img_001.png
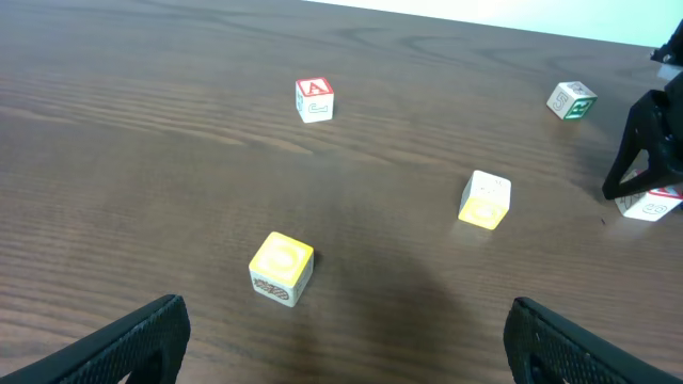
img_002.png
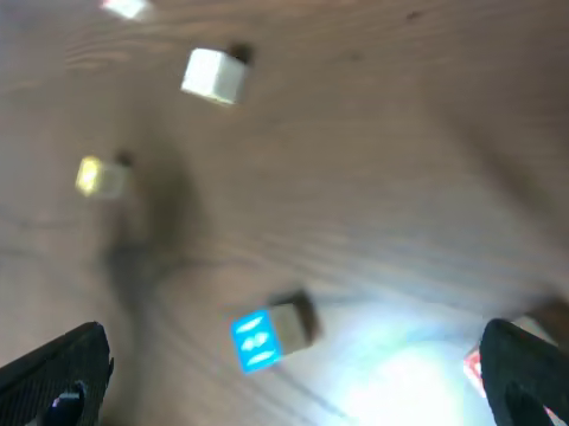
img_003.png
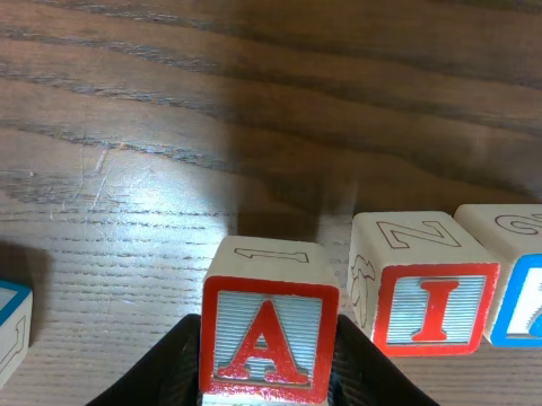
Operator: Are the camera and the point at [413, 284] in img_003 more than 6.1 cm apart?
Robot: yep
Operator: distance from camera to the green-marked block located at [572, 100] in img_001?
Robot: 36.7 cm
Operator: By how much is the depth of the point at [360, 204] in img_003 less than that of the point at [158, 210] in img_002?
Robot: 22.6 cm
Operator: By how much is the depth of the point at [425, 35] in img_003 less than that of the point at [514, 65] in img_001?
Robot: 36.6 cm
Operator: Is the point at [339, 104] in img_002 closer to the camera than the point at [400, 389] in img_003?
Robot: nope
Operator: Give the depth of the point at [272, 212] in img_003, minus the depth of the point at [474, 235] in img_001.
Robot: -15.6 cm
